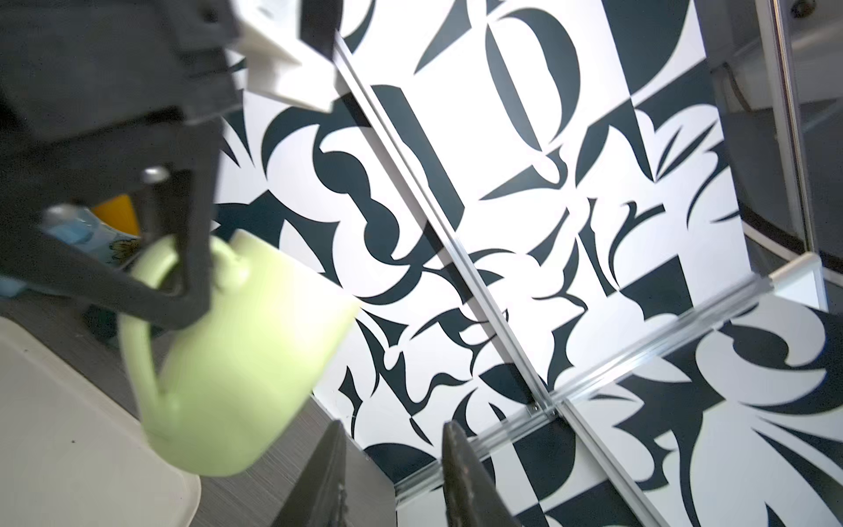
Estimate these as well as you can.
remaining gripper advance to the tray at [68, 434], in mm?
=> 118mm
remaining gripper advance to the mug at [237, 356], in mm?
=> 41mm
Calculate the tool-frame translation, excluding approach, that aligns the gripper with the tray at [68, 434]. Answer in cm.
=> 30.4cm to the left and 16.3cm down
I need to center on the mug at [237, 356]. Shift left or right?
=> left
